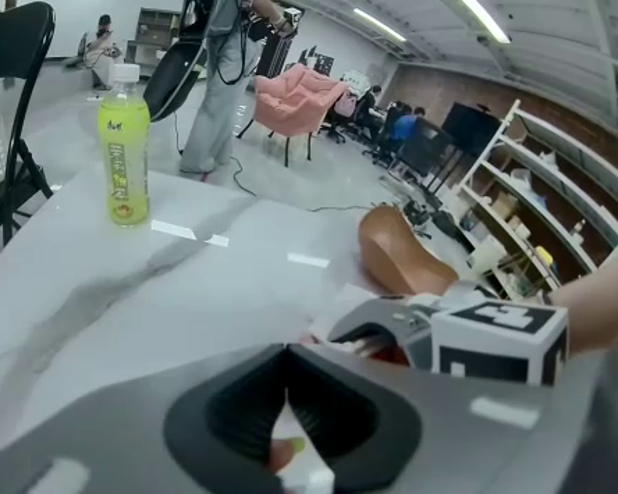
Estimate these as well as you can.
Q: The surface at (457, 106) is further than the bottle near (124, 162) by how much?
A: ~8.6 feet
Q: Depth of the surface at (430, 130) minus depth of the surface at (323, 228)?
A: ~5.4 feet
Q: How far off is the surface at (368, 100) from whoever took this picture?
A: ~10.2 feet
